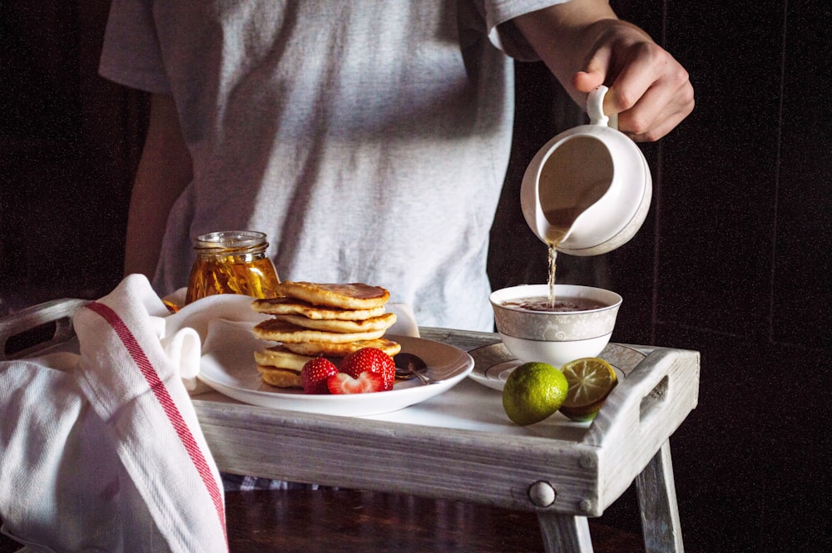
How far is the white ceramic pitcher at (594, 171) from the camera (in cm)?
152.2
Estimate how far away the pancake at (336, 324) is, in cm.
147.6
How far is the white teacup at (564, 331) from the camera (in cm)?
146.9
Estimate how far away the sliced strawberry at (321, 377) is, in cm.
142.5
